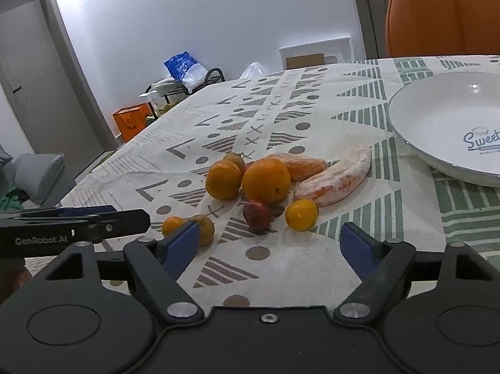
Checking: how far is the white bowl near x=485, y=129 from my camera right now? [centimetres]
Roughly 25 centimetres from the viewpoint.
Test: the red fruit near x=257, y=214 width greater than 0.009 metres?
Yes.
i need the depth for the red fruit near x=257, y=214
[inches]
9 inches from the camera.
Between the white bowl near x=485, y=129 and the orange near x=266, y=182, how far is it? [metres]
Approximately 0.24 metres.
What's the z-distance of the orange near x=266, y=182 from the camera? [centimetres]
I'd say 25 centimetres.
